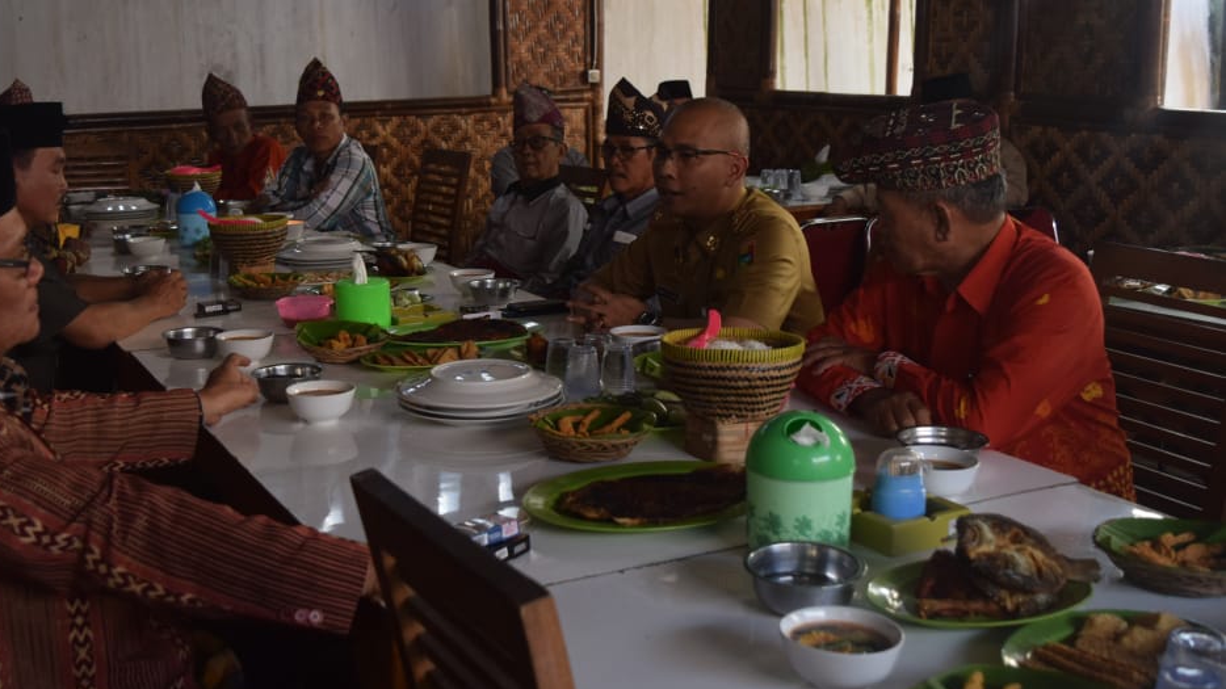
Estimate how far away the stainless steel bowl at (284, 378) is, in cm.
235.4
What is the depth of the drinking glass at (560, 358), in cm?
243.8
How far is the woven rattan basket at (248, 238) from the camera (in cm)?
361.9
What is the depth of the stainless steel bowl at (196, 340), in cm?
274.2
